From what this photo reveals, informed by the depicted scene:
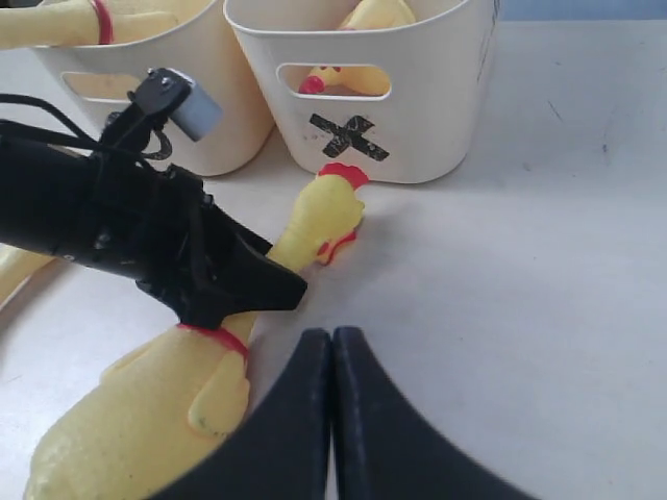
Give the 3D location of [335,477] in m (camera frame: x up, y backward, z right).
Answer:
(-0.129, -0.267, 0.002)

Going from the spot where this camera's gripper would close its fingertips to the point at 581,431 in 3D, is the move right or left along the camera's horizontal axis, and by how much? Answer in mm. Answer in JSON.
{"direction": "right", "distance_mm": 132}

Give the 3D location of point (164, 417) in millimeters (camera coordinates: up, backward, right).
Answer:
(-98, -267, -86)

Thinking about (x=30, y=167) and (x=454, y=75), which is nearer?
(x=30, y=167)

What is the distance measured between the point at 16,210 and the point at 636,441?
1.030 ft

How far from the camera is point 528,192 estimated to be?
382mm

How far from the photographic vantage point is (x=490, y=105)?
45.4cm

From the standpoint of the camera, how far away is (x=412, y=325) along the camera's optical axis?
333mm

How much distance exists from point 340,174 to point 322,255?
0.201 feet

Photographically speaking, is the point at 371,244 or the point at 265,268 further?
the point at 371,244

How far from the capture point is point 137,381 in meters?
0.28

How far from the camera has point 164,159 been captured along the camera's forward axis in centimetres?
44.5

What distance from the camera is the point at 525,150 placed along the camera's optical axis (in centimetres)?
41.0

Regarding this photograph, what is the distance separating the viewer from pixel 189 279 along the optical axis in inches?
10.73

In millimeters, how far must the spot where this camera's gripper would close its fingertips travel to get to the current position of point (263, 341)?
239

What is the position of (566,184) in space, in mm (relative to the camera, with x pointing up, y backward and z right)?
(32, -379, 172)

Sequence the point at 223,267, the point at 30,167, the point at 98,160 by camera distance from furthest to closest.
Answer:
the point at 223,267 → the point at 98,160 → the point at 30,167

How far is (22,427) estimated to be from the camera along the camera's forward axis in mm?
348

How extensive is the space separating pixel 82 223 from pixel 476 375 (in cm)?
22.8

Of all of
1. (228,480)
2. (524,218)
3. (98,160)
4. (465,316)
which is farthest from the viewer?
(524,218)

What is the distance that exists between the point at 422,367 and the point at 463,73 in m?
0.19

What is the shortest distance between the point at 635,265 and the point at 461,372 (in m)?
0.13

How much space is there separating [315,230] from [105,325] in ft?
0.59

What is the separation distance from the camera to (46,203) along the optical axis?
0.735 feet

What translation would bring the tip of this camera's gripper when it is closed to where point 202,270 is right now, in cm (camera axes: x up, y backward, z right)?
(1.0, -14.9, -6.7)

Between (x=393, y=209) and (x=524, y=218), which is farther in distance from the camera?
(x=393, y=209)

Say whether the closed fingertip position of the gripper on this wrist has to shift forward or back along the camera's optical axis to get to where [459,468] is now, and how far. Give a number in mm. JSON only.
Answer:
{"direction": "back", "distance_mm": 56}
